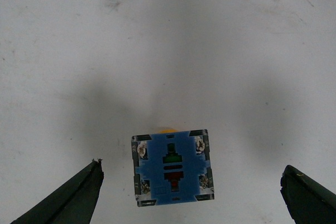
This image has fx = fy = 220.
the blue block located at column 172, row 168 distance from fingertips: 9 millimeters.
